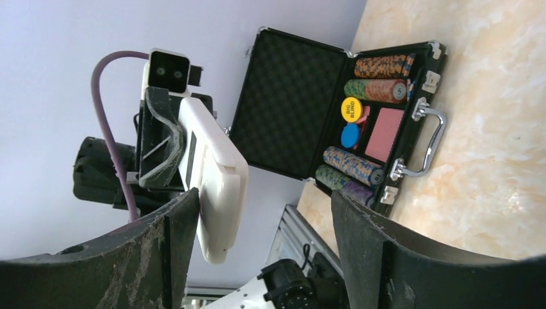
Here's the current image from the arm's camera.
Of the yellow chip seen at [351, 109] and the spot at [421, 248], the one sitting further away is the yellow chip seen at [351, 109].
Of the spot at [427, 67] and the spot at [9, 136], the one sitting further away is the spot at [9, 136].
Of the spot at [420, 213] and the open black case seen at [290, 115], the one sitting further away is the open black case seen at [290, 115].
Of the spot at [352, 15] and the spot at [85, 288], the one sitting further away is the spot at [352, 15].
